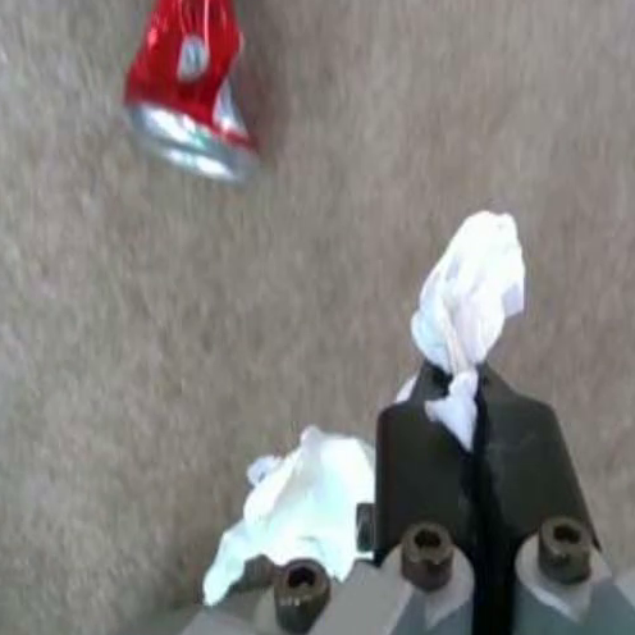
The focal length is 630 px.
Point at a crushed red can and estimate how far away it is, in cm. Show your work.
Pixel: (186, 119)
Opposite edges: (133, 62), (241, 50)
Apparent span = sqrt((241 - 133)**2 + (62 - 50)**2) = 109 px
True span ~ 4.1 cm
Distance from the camera = focal length * true span / apparent span = 630 * 4.1 / 109 = 23.7 cm
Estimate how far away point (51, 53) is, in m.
0.291
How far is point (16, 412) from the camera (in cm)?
36.1
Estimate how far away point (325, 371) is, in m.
0.303
